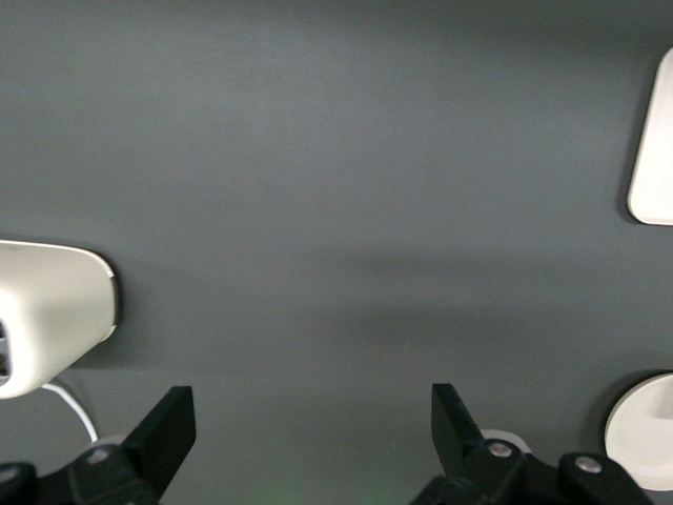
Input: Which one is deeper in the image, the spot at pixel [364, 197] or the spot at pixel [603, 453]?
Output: the spot at pixel [603, 453]
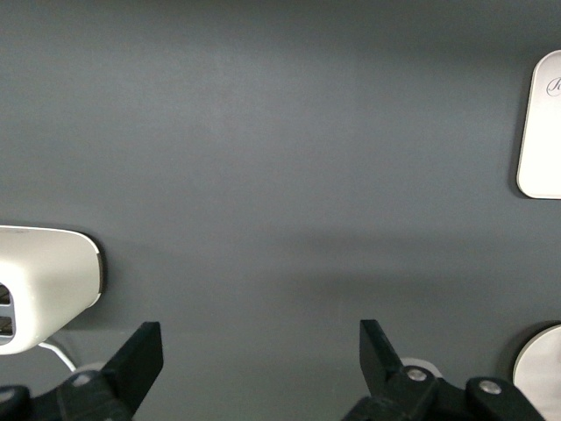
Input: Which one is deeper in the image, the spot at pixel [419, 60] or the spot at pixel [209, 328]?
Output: the spot at pixel [209, 328]
